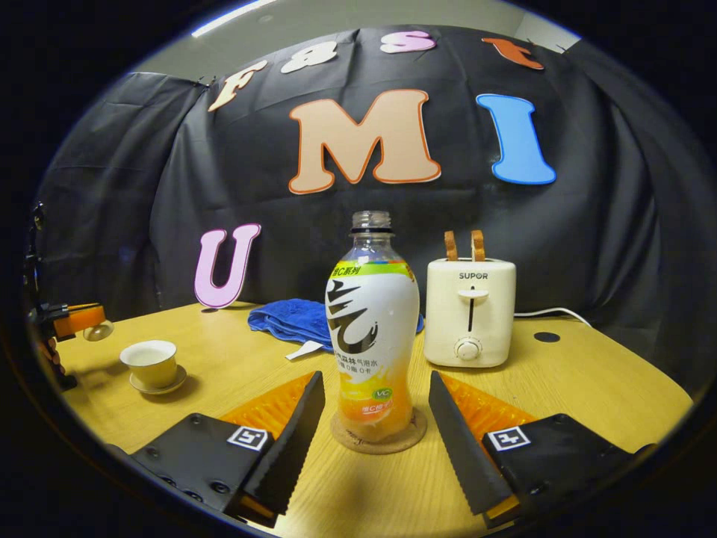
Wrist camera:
[request] How long would a straight line from point (521,305) to point (503,323) be (cm)? Number only.
[reply] 27.7
[request] How long would a straight line from point (464,438) to point (405,96) be (cm)? Number only.
[reply] 73.1
[request] How long would a straight line from point (290,261) to point (418,109) be (cm)? Number only.
[reply] 59.0
[request] depth of point (418,109)
Report lengths in cm. Number only.
[reply] 47.1
[request] Guess how far point (405,96) is from the lens. Report lengths in cm. Number only.
[reply] 47.5
[request] camera to point (309,229) distance pls
Report lengths in cm. Number only.
[reply] 63.5
[request] How far does the camera sit from point (503,323) (cm)? Number only.
[reply] 26.8
[request] point (464,438) vs point (521,305), which is further away
[reply] point (521,305)
